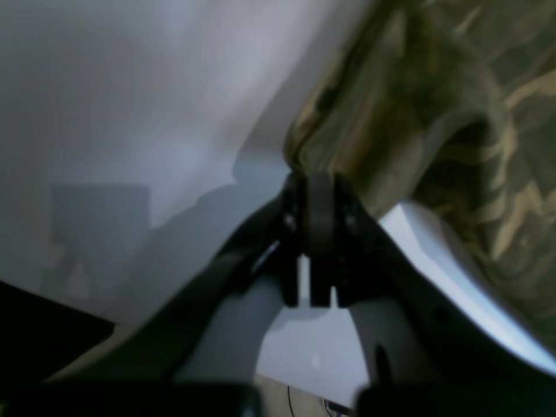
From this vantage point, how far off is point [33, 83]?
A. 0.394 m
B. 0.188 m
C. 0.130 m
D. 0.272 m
B. 0.188 m
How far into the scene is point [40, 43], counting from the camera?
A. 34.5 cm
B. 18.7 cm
B. 18.7 cm
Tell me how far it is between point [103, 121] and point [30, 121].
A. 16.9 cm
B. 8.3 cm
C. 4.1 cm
C. 4.1 cm
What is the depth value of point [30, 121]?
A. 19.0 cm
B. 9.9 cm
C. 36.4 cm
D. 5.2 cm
A. 19.0 cm
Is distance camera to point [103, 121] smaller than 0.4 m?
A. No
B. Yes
B. Yes
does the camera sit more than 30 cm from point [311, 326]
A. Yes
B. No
B. No
